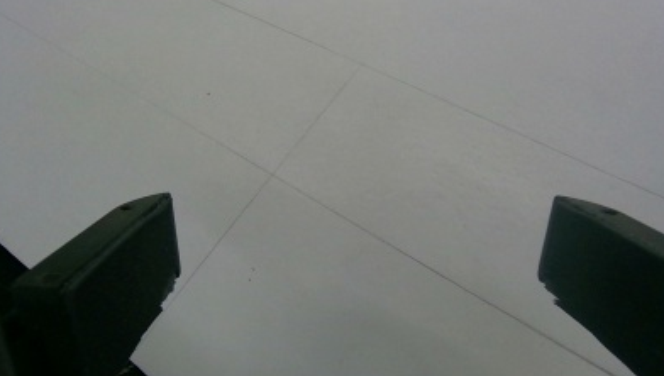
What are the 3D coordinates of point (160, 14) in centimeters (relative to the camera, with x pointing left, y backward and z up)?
(12.4, -26.1, 12.5)

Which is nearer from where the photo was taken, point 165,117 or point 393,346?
point 393,346

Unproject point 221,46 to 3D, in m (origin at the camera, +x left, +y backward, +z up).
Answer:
(0.075, -0.244, 0.095)

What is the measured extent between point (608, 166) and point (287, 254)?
0.17 metres

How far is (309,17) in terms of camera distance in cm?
25.3

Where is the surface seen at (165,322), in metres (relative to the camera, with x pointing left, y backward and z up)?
(0.078, -0.170, -0.063)

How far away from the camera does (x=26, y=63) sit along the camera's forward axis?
0.805 ft

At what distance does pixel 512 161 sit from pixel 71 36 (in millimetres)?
302

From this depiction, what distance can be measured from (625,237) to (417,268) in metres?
0.11

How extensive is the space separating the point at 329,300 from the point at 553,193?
0.13 metres

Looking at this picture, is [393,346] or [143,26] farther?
[143,26]

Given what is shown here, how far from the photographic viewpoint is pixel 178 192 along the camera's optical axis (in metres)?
0.20

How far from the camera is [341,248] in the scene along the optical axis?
0.18 metres

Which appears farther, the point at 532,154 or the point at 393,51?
the point at 393,51

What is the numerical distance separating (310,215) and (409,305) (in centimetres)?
6.4

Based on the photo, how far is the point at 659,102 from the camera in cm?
21.2

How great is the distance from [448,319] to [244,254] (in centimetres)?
10.1

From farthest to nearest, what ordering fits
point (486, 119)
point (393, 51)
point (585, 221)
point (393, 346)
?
point (393, 51)
point (486, 119)
point (393, 346)
point (585, 221)

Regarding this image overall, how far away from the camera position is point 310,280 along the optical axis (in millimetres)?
177

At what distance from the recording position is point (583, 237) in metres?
0.08

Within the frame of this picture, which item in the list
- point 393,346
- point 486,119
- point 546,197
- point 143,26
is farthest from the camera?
point 143,26

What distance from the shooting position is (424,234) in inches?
7.25

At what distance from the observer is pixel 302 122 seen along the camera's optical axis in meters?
0.22
